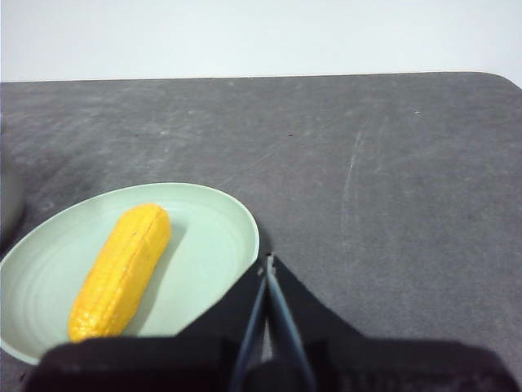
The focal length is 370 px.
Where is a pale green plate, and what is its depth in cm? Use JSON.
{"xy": [213, 247], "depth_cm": 31.8}
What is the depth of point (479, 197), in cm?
36.6
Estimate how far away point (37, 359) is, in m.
0.214
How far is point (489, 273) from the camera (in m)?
0.283
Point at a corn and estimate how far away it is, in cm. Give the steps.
Position in the image: (117, 281)
Opposite edges: (94, 263), (144, 287)
Span in pixels = √((144 − 94)² + (287 − 263)²) = 55 px
Physical span ≈ 3.8 cm
Distance = focal length × physical span / span in pixels = 370 × 3.8 / 55 = 25.6 cm
